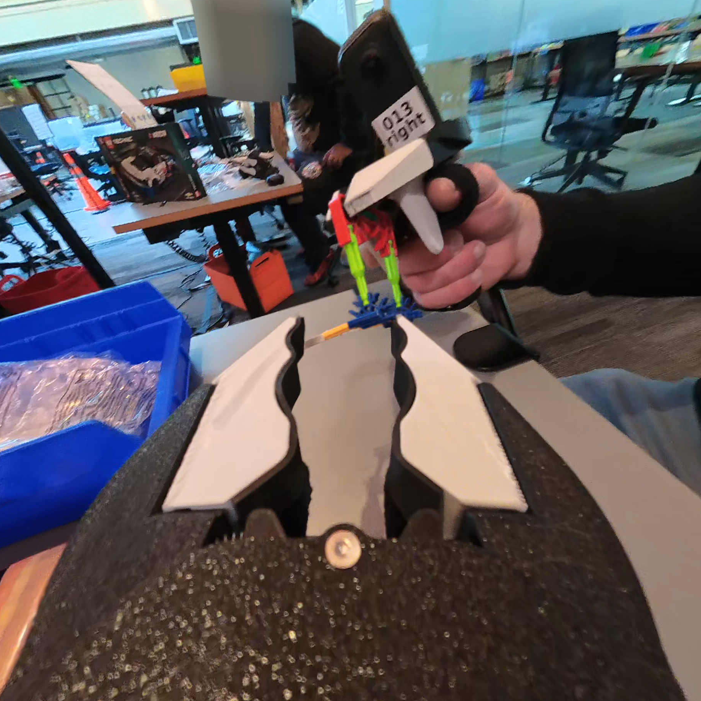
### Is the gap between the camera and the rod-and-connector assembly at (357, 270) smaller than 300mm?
Yes

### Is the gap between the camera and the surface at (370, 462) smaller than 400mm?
Yes

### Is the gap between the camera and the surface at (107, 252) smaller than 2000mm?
No

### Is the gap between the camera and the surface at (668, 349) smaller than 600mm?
No

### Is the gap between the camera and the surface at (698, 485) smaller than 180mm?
No

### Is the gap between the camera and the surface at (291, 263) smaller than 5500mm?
Yes

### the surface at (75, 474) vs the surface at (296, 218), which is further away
That's the surface at (296, 218).

